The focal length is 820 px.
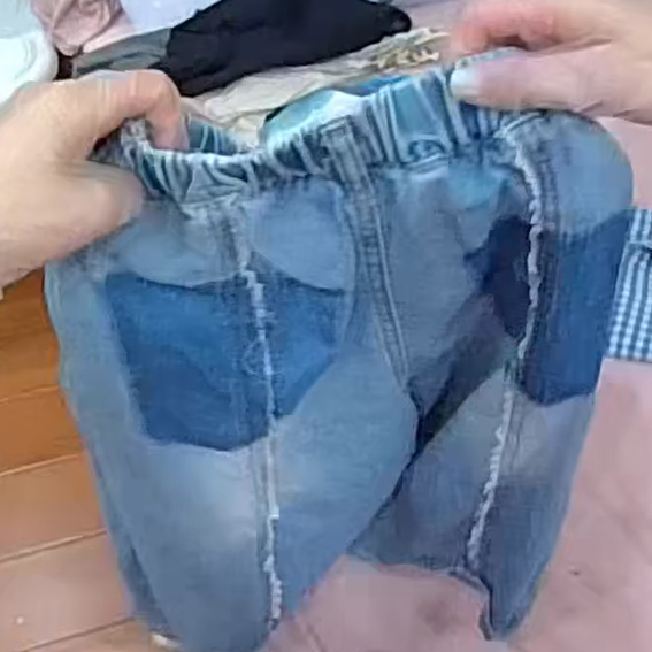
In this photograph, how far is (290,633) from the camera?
74.0 cm

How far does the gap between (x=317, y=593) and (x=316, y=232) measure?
456 millimetres

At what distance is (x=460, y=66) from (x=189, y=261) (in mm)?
162

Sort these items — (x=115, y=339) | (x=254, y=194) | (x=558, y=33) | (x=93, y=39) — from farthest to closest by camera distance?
1. (x=93, y=39)
2. (x=115, y=339)
3. (x=254, y=194)
4. (x=558, y=33)

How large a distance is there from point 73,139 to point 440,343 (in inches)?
9.89

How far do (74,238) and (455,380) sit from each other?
1.000 ft

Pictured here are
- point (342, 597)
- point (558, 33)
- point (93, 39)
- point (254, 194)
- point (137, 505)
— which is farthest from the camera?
point (93, 39)

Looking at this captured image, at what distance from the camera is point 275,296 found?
436mm

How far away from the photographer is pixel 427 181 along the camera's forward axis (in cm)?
36.9

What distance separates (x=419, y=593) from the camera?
0.76 meters

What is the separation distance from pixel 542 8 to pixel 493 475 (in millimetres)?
315

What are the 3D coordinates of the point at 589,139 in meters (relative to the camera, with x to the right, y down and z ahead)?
(0.114, -0.080, 0.350)

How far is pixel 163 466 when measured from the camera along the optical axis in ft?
1.63

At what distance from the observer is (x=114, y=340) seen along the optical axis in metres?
0.43

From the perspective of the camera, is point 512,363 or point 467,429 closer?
point 512,363

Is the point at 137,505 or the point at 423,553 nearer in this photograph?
the point at 137,505

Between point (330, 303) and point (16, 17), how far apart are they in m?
1.15

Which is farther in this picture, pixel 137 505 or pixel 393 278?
pixel 137 505

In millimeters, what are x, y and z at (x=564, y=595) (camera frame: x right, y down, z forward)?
(215, 242, 743)

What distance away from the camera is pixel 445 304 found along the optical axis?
0.46 m

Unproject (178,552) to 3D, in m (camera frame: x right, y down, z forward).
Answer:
(-0.099, 0.152, 0.561)

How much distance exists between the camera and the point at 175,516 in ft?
1.76

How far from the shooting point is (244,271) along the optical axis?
0.42 metres
